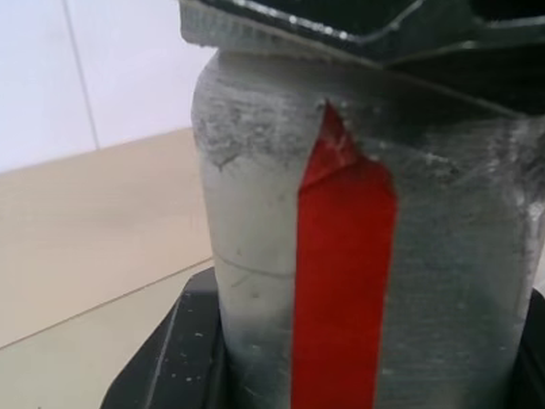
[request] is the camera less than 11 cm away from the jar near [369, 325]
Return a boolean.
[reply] true
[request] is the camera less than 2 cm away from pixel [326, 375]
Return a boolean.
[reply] false
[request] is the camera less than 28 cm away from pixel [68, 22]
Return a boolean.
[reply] false
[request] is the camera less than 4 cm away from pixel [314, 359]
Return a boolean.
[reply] false
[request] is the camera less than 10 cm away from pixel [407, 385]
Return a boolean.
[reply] true
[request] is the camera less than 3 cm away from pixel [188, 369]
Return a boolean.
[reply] false
